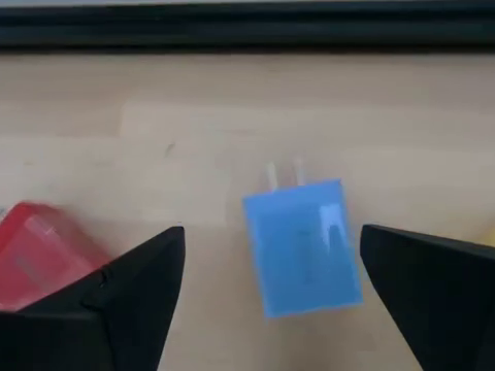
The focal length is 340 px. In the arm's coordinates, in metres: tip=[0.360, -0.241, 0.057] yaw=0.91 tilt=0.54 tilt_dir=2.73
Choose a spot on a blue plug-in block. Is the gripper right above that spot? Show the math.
Blue plug-in block: at (296, 217)
Where the gripper would land: (282, 240)
Error right in the picture ≈ 0.006 m
Error up in the picture ≈ 0.010 m
Picture right, in the arm's axes = (cos(yaw), sin(yaw)) = (cos(0.91), sin(0.91)) = (0.614, 0.790)
Picture up, in the arm's axes = (-sin(yaw), cos(yaw)) = (-0.790, 0.614)
Move = error right × picture right + error up × picture up = 0.006 × (0.614, 0.790) + 0.010 × (-0.790, 0.614) = (-0.004, 0.011) m
New position = tip + move = (0.360, -0.241) + (-0.004, 0.011) = (0.356, -0.230) m
Distance to move = √((-0.004)² + 0.011²) = 0.012 m
Lined up (within 0.02 m)? 0.012 < 0.02, so yes
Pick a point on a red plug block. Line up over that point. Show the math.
Red plug block: at (37, 254)
Where the gripper would land: (282, 240)
Error right in the picture ≈ -0.118 m
Error up in the picture ≈ -0.007 m
Picture right, in the arm's axes = (cos(yaw), sin(yaw)) = (cos(0.91), sin(0.91)) = (0.614, 0.790)
Picture up, in the arm's axes = (-sin(yaw), cos(yaw)) = (-0.790, 0.614)
Move = error right × picture right + error up × picture up = -0.118 × (0.614, 0.790) + (-0.007) × (-0.790, 0.614) = (-0.067, -0.098) m
New position = tip + move = (0.360, -0.241) + (-0.067, -0.098) = (0.293, -0.339) m
Distance to move = √((-0.067)² + (-0.098)²) = 0.119 m
Already lined up (within 0.02 m)? 0.119 ≥ 0.02, so no
